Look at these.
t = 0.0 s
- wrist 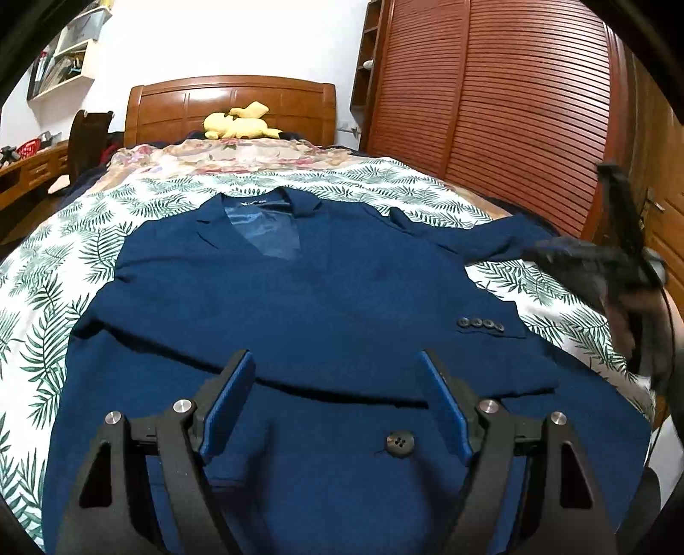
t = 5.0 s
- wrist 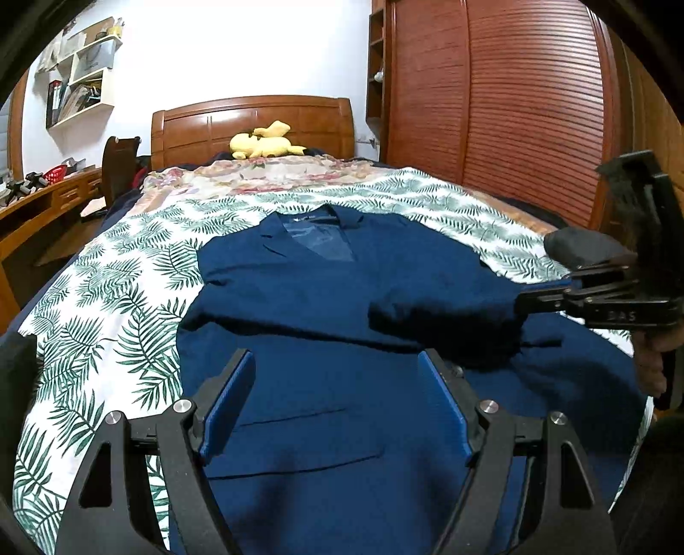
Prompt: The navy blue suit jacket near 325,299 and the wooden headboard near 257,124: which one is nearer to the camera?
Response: navy blue suit jacket

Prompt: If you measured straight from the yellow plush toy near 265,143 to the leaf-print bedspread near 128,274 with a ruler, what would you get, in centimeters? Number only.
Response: 129.2

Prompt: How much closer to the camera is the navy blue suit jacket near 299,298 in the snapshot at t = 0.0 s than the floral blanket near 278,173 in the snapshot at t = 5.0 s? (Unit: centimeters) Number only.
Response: 98.0

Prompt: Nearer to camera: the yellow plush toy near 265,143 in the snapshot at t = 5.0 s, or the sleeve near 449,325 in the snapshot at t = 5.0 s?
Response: sleeve

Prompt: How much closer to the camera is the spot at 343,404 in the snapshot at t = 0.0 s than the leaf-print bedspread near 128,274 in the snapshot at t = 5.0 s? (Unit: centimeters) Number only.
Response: 19.6

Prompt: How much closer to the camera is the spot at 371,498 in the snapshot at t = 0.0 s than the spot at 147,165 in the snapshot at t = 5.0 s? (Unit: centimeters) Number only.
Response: 108.4

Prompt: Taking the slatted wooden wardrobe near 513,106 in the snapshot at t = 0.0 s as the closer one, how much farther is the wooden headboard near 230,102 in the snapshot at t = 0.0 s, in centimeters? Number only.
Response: 63.4

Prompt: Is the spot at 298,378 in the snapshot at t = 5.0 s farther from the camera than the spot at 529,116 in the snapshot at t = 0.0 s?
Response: no

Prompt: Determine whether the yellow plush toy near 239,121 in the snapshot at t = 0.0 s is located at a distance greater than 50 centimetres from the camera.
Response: yes

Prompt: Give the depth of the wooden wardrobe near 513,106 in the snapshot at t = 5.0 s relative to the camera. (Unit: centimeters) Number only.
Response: 64.3

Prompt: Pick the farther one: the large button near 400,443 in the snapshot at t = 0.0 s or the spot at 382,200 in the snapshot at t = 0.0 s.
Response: spot at 382,200 in the snapshot at t = 0.0 s

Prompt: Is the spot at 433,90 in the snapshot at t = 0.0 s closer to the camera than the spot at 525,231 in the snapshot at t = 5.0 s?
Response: no

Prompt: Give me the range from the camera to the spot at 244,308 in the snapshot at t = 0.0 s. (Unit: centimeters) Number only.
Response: 21.8

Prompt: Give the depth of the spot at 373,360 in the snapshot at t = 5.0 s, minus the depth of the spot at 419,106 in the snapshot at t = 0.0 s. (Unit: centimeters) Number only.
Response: -78.7

